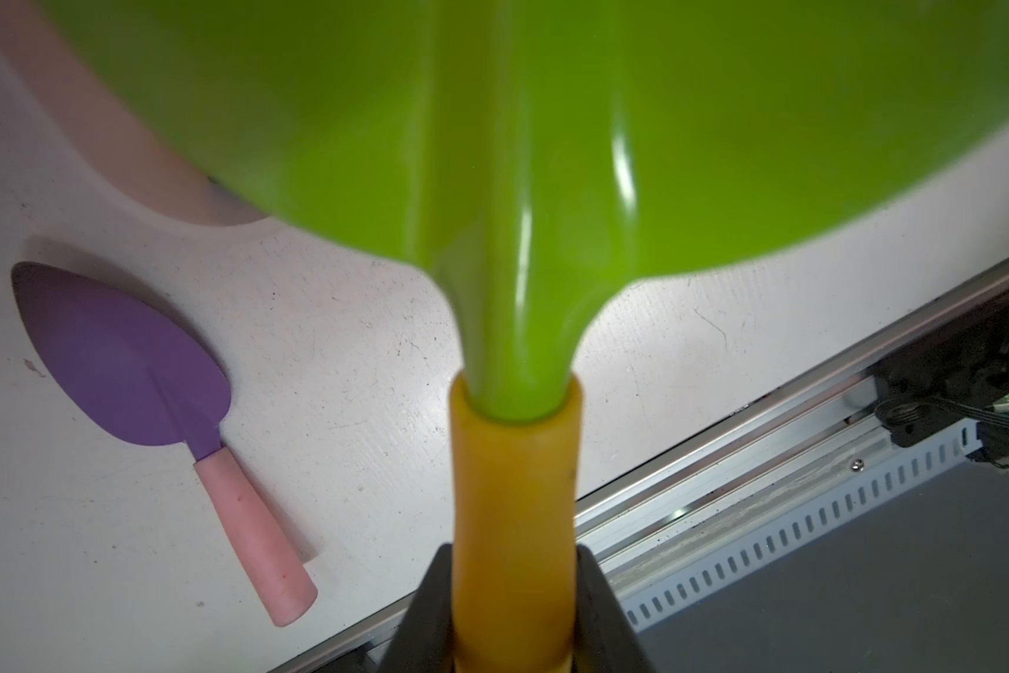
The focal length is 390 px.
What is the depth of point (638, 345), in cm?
24.2
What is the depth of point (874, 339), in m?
0.262
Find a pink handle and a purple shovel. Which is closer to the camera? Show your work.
Pink handle: at (267, 554), depth: about 22.1 cm
Purple shovel: at (130, 367), depth: about 19.8 cm
Depths: 19.8 < 22.1
Closer: purple shovel
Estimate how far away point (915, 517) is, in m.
0.315
